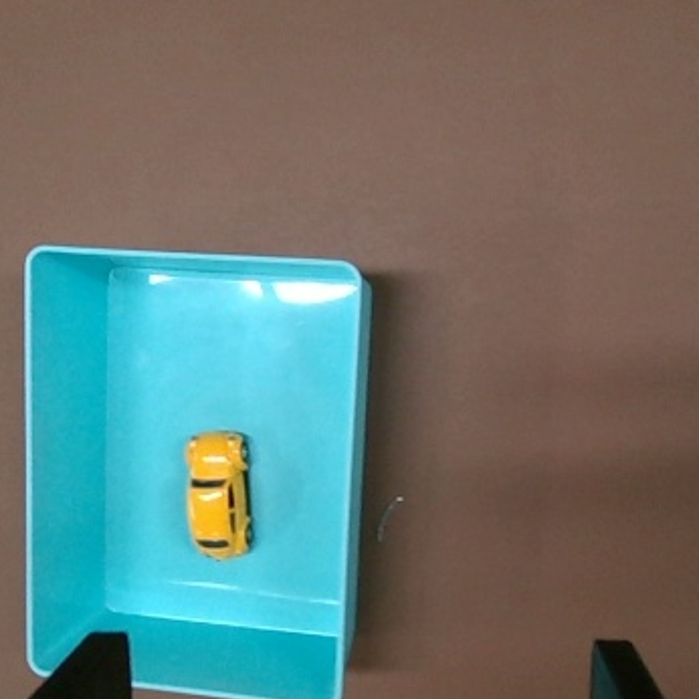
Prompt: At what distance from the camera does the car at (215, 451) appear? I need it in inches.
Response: 24.6 inches

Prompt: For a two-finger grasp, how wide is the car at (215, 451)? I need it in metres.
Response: 0.046 metres

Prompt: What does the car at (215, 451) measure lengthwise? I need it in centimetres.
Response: 10.3 centimetres

